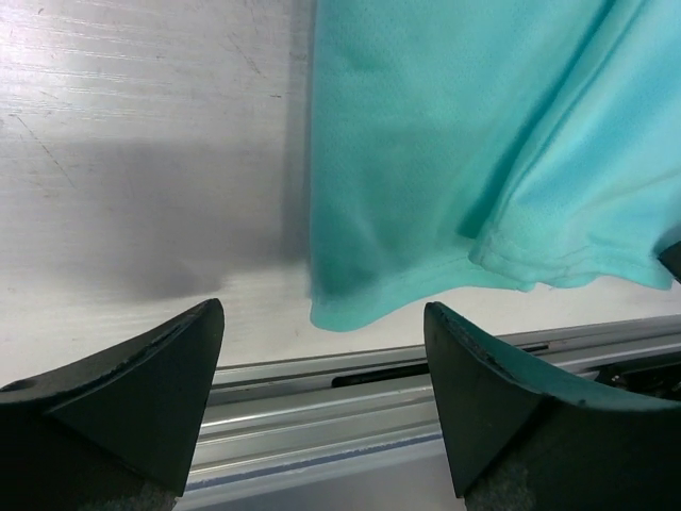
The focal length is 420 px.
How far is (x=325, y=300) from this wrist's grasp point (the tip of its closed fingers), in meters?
0.016

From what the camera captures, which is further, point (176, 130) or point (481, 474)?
point (176, 130)

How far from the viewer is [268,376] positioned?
0.666ft

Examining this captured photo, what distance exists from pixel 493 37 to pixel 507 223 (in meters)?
0.063

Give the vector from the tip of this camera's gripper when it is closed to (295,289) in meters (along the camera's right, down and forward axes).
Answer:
(-0.013, -0.005, 0.023)

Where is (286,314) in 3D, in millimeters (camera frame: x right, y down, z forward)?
(-22, 23, 180)

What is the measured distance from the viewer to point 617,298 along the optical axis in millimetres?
251

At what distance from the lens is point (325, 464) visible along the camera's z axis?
0.276 meters

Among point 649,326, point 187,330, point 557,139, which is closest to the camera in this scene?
point 187,330

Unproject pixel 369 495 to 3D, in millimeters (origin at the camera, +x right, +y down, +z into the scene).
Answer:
(25, 186, 328)

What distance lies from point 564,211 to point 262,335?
133 millimetres

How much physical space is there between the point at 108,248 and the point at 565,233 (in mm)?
171

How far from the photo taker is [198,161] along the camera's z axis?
0.422ft

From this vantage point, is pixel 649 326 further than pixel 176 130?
Yes

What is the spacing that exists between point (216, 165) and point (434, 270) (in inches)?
3.91

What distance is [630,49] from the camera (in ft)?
0.433

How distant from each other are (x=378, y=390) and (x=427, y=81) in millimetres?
169

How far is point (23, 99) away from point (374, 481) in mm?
315

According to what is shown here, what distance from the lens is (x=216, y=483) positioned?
0.827 feet

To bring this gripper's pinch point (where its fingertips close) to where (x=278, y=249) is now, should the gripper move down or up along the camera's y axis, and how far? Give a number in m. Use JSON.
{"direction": "up", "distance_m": 0.021}

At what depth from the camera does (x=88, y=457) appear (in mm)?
70

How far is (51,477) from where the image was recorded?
63 millimetres

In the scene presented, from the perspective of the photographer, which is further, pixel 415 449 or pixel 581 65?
pixel 415 449

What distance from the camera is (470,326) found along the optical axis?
0.374 ft

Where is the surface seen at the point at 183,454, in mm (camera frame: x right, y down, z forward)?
(-42, 52, 112)

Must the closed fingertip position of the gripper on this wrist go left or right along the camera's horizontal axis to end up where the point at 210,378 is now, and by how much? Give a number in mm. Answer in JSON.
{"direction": "left", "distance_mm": 36}

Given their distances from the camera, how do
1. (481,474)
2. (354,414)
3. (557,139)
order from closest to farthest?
(481,474) < (557,139) < (354,414)
